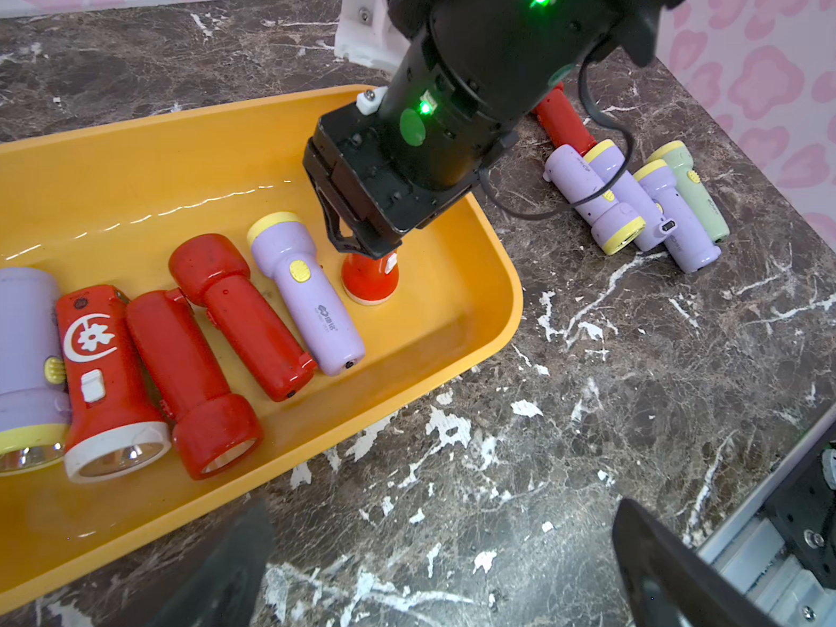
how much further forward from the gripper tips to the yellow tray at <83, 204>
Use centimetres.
20.7
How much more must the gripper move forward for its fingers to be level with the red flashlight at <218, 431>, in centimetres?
9.8
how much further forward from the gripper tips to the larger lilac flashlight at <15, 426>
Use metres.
0.083
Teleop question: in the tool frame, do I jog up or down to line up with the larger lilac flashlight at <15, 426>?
down
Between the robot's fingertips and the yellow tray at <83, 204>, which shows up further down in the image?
the robot's fingertips
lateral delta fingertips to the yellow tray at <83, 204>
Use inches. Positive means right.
-10.3
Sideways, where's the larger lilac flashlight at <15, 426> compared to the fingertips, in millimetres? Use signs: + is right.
-228
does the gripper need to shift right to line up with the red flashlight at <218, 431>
no
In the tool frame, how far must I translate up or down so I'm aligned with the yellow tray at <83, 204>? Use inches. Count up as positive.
1.4
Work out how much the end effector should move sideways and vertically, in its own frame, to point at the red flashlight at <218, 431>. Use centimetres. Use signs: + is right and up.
-13.1, -6.6
